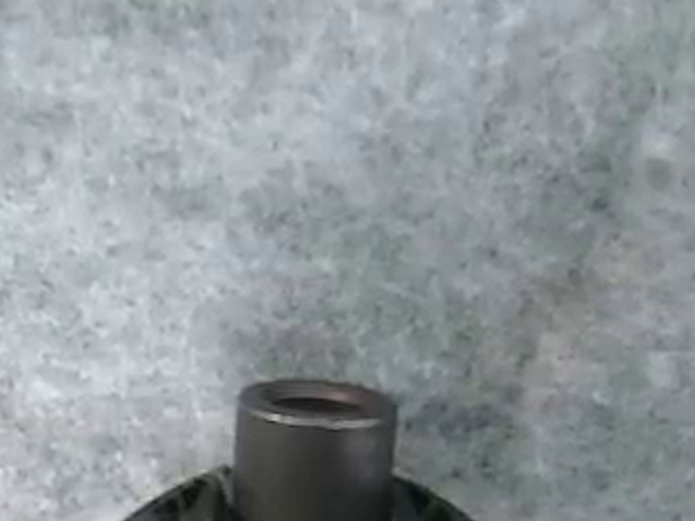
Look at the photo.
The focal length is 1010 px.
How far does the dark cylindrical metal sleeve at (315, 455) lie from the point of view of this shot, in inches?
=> around 4.4 inches
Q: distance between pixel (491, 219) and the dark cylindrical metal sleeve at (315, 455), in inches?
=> around 1.5 inches
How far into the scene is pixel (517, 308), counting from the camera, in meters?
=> around 0.128 meters
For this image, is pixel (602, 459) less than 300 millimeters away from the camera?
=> yep
